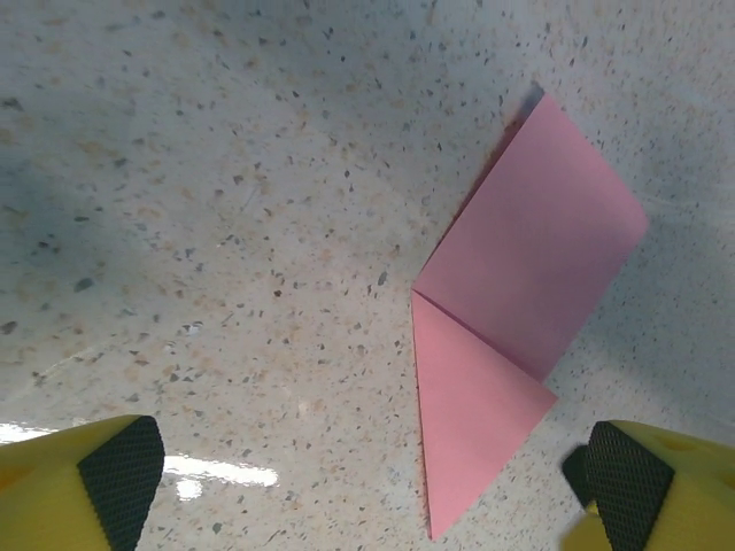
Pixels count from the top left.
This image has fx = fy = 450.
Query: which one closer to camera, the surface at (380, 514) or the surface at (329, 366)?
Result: The surface at (329, 366) is closer to the camera.
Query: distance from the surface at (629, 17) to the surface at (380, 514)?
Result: Estimated: 0.260 metres.
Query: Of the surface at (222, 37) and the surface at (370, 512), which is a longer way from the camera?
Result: That would be the surface at (370, 512).
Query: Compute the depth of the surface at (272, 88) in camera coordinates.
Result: 0.129 metres, roughly.
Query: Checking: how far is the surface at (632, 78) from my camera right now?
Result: I'd estimate 0.223 metres.
